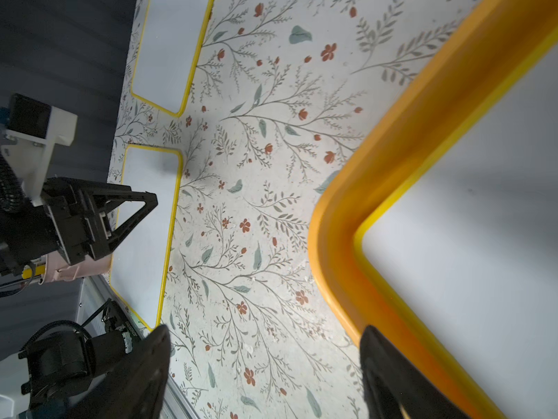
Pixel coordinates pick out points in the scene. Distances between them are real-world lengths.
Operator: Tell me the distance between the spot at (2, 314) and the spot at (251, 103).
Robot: 28.9 inches
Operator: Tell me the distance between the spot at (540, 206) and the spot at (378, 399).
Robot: 6.5 inches
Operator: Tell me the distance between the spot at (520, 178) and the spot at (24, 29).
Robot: 29.0 inches
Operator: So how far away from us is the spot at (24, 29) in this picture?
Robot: 16.0 inches
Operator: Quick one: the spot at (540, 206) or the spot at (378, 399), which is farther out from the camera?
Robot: The spot at (540, 206)
